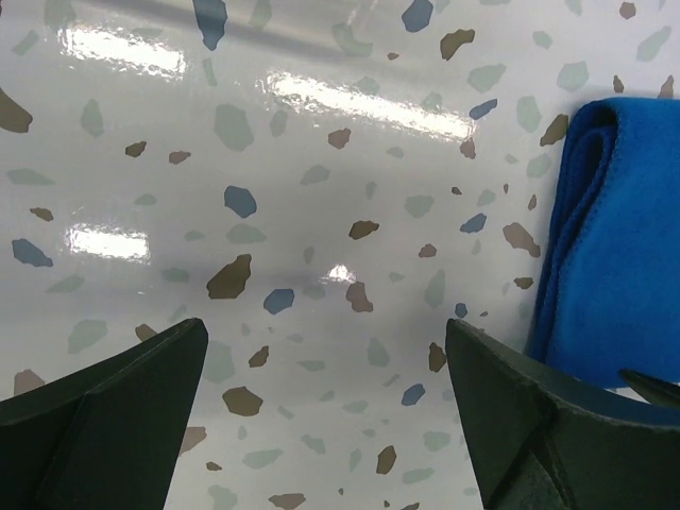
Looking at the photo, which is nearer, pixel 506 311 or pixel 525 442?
pixel 525 442

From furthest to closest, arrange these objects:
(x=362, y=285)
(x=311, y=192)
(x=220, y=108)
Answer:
(x=362, y=285) → (x=311, y=192) → (x=220, y=108)

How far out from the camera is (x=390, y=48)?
0.184 m

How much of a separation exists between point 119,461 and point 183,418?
0.036 metres

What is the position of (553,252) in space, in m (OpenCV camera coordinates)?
(0.120, -0.004, 0.239)

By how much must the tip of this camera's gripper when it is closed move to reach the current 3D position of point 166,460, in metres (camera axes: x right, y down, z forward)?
(-0.042, 0.032, -0.034)

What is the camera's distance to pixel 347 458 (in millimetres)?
240

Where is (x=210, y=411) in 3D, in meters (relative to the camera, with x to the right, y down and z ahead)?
(-0.069, 0.078, 0.208)

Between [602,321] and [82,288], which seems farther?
[602,321]

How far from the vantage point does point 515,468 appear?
8.9cm

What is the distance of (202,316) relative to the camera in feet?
0.636

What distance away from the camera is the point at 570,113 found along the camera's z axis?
217 mm

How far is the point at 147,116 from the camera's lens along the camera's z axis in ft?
0.542

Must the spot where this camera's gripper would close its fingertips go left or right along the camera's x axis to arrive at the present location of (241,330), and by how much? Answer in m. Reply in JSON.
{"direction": "left", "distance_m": 0.043}

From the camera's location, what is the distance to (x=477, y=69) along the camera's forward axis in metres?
0.197

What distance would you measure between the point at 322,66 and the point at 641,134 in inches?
6.16

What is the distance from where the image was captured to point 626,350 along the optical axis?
257 millimetres

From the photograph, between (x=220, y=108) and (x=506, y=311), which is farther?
(x=506, y=311)

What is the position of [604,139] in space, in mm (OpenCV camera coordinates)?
(126, -58, 201)

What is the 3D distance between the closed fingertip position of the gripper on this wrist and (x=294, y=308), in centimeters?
6.0

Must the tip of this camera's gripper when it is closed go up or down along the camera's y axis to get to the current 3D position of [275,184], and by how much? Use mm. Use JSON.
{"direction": "up", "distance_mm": 58}

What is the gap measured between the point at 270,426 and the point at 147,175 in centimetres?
14.0

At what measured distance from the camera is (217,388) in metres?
0.206

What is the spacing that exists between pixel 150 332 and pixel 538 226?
209mm

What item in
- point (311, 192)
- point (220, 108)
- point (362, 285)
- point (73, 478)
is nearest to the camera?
point (73, 478)

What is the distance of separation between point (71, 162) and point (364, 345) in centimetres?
15.8

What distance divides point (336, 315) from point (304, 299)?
0.019 m
